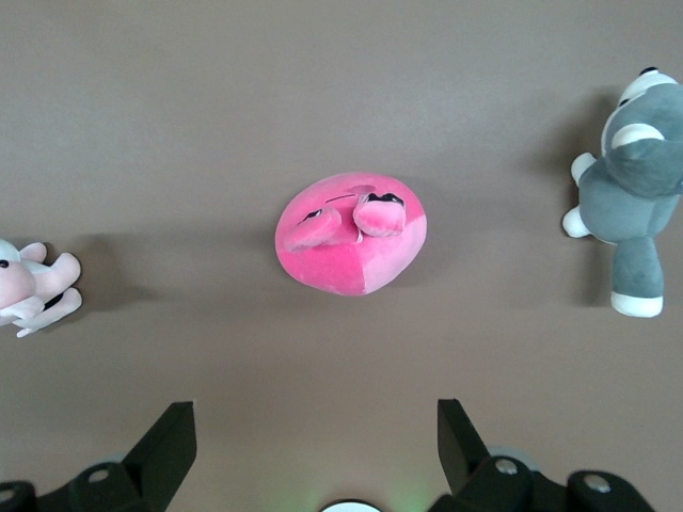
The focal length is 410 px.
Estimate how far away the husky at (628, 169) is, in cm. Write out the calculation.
Actual span ≈ 23.0 cm
Endpoints: (611, 268), (646, 69)
Span in the image = sqrt((646 - 611)^2 + (268 - 69)^2) = 202 px
Depth = focal length * actual span / span in the image = 410 * 23.0 / 202 = 46.7 cm
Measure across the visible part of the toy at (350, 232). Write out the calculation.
Actual span ≈ 14.0 cm
Endpoints: (350, 174), (350, 294)
Span in the image = 294 - 174 = 120 px
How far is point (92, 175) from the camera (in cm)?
59.1
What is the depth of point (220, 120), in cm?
56.5
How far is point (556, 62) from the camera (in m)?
0.524
